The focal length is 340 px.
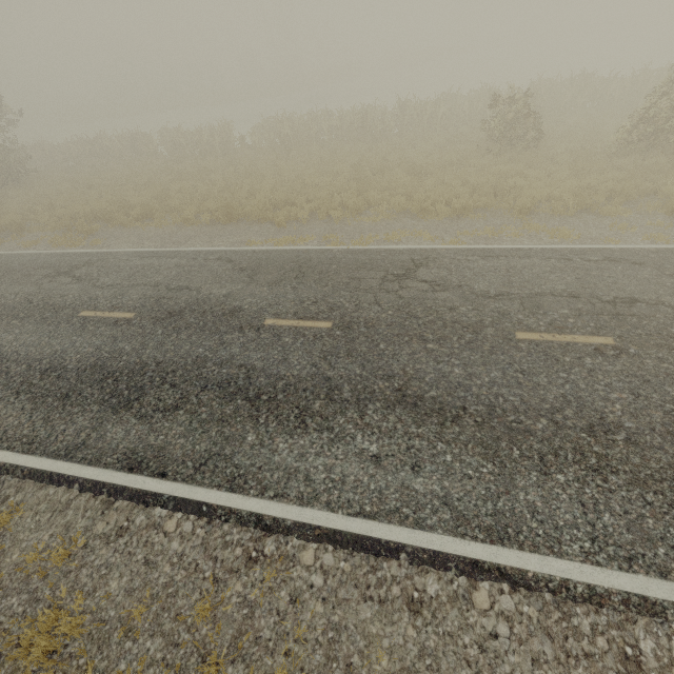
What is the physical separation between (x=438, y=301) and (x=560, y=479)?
391cm

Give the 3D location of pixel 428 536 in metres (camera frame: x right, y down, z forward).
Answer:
(1.08, 2.37, 4.00)

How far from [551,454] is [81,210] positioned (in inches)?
730

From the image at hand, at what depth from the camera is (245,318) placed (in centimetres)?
752

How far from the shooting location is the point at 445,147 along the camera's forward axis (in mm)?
16391

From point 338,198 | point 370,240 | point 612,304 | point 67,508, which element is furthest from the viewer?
point 338,198

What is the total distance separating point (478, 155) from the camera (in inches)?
560

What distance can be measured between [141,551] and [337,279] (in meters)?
6.30

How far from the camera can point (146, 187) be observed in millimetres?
17438

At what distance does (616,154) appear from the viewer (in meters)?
12.5

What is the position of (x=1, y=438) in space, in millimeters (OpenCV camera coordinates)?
(-5910, 1791, 5938)

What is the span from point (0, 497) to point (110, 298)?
17.0 ft

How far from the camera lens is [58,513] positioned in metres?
4.94

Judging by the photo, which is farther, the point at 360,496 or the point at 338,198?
the point at 338,198

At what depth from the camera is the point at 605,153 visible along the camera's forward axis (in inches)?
505

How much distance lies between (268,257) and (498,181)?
8642 mm

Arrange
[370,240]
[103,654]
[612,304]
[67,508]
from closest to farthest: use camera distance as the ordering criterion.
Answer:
[103,654], [67,508], [612,304], [370,240]

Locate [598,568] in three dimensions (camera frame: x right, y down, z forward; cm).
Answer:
(278, 246, 358)

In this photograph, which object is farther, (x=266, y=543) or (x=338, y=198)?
(x=338, y=198)

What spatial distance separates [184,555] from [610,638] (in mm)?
4733

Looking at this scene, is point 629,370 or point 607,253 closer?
point 629,370
